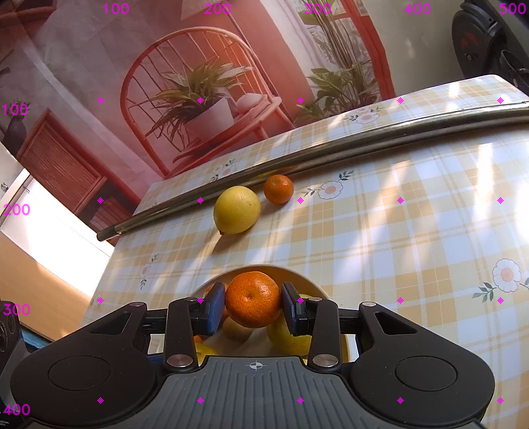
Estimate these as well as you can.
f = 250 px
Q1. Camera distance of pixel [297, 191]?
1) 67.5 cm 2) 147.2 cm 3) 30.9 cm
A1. 3

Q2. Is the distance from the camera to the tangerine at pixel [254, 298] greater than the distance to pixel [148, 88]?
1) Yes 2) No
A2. 2

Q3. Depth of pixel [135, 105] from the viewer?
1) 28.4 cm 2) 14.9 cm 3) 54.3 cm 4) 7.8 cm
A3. 3

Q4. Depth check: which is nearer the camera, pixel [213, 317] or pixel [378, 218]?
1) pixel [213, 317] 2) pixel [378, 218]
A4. 1

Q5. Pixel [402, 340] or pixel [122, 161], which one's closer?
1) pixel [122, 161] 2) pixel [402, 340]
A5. 2

